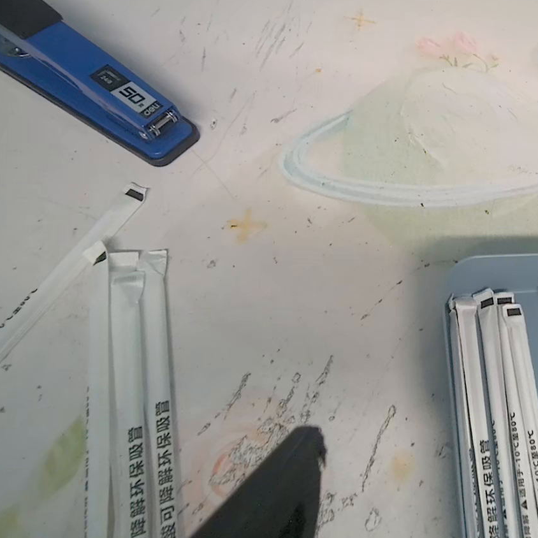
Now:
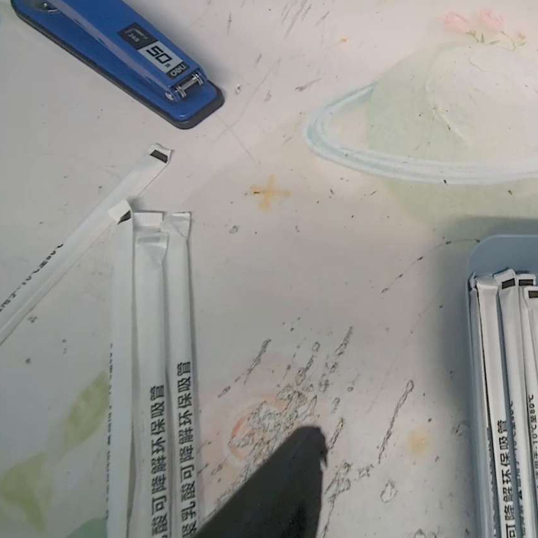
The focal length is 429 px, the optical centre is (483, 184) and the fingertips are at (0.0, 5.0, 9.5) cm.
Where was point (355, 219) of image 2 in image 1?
[333, 247]
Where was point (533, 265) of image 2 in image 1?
[511, 283]
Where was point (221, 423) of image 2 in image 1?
[201, 461]
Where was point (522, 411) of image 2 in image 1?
[504, 430]
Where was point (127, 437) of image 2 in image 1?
[105, 481]
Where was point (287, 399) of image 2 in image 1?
[268, 433]
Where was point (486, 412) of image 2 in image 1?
[468, 432]
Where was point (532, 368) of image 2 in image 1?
[513, 385]
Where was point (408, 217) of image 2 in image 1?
[387, 241]
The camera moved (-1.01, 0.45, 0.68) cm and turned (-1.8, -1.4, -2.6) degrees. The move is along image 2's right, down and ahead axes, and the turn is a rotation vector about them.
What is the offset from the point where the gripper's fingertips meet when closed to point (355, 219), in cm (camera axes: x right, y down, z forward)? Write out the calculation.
Same point in image 1: (333, 247)
Lens distortion: small
Corrected for the turn = (333, 247) rotated by (1.8, 1.4, 2.6) degrees = (343, 226)
Disparity in x = 343 - 355 = -12 px
Pixels from centre = 343 - 483 = -140 px
Depth = (focal length * move right - pixels from centre * move ahead) / disparity = (429 * (-1.01) - (-140) * 0.68) / (-12) = (-433.29 - (-95.2)) / (-12) = -338.09 / (-12) = 28.2 cm
Right of the camera: about -8.4 cm
Down from the camera: about 2.1 cm
Offset = (right, down, depth) - fingertips = (-8.4, 2.1, 28.2) - (0.0, 5.0, 9.5) = (-8.4, -2.9, 18.7) cm
If I closed now, would that point be between the fingertips? no
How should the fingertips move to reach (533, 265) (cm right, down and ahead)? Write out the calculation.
Same point in image 1: (511, 283)
Lens distortion: small
Corrected for the turn = (511, 283) rotated by (1.8, 1.4, 2.6) degrees = (517, 270)
Disparity in x = 517 - 533 = -16 px
Pixels from centre = 517 - 483 = 34 px
Depth = (focal length * move right - pixels from centre * move ahead) / disparity = (429 * (-1.01) - 34 * 0.68) / (-16) = (-433.29 - 23.12) / (-16) = -456.41 / (-16) = 28.5 cm
Right of the camera: about 3.4 cm
Down from the camera: about 5.0 cm
Offset = (right, down, depth) - fingertips = (3.4, 5.0, 28.5) - (0.0, 5.0, 9.5) = (3.4, 0.0, 19.0) cm
If I closed now, would that point be between the fingertips? no
